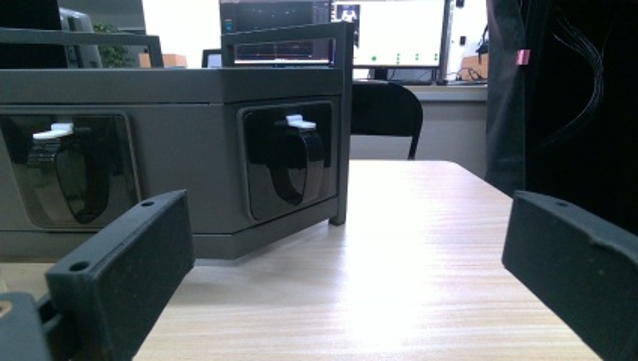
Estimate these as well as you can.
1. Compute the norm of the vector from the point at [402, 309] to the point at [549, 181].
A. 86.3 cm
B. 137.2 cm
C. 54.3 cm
B. 137.2 cm
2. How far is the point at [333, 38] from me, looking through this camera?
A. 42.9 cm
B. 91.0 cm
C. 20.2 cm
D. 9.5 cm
C. 20.2 cm
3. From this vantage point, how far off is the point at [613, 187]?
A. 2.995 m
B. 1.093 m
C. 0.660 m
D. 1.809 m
B. 1.093 m
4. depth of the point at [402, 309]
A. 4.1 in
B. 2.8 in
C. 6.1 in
C. 6.1 in
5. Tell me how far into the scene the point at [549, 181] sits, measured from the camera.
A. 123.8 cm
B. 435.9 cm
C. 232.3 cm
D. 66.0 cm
A. 123.8 cm
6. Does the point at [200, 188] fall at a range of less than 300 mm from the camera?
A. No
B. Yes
B. Yes
